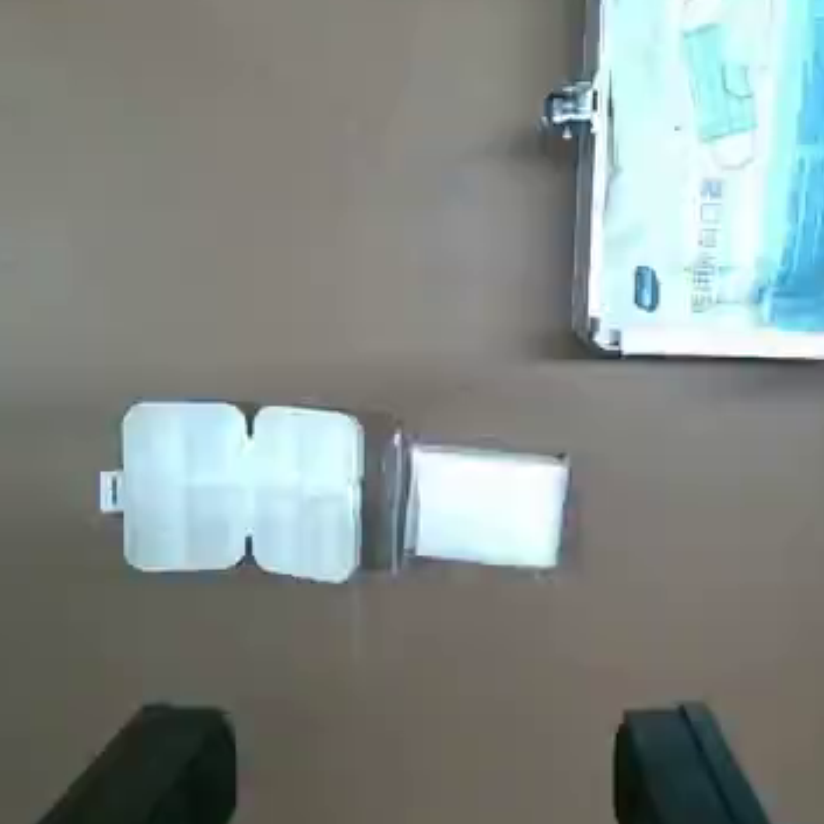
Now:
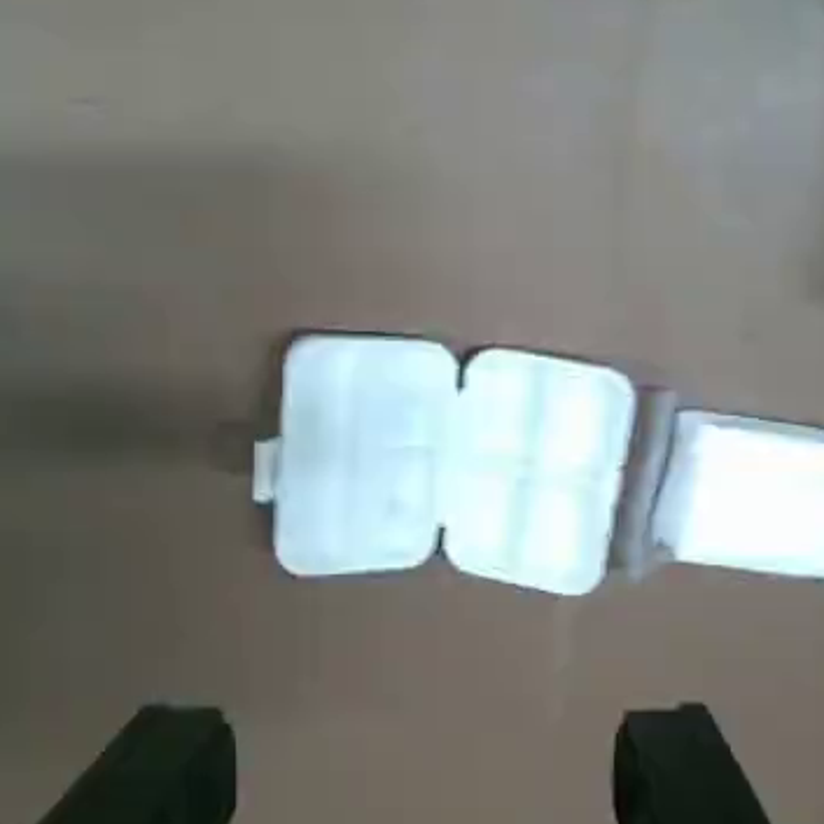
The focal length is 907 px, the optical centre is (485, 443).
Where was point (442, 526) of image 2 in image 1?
[248, 536]
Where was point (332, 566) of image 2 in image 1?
[170, 565]
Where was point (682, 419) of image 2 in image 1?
[414, 450]
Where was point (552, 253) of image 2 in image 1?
[309, 338]
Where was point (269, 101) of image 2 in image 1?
[116, 253]
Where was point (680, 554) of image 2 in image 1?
[418, 549]
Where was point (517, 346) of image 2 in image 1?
[292, 404]
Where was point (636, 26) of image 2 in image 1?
[347, 187]
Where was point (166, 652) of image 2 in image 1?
[65, 640]
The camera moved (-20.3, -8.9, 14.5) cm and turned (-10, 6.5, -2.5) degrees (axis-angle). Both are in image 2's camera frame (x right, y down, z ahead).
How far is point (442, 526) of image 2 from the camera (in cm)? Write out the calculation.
Match in image 1: (248, 536)
Lens distortion: small
Without the rotation = (248, 536) rotated by (10, -6.5, 2.5) degrees = (134, 365)
Shift in x = 134 − 442 = -308 px
Pixels from centre = 134 − 485 = -351 px
Depth = (focal length × move right − pixels from centre × move ahead) / shift = (907 × (-20.3) − (-351) × 14.5) / (-308) = (-18412.1 − (-5089.5)) / (-308) = -13322.6 / (-308) = 43.3 cm
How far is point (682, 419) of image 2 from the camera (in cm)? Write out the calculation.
Match in image 1: (414, 450)
Lens distortion: small
Without the rotation = (414, 450) rotated by (10, -6.5, 2.5) degrees = (310, 283)
Shift in x = 310 − 682 = -372 px
Pixels from centre = 310 − 485 = -175 px
Depth = (focal length × move right − pixels from centre × move ahead) / shift = (907 × (-20.3) − (-175) × 14.5) / (-372) = (-18412.1 − (-2537.5)) / (-372) = -15874.6 / (-372) = 42.7 cm
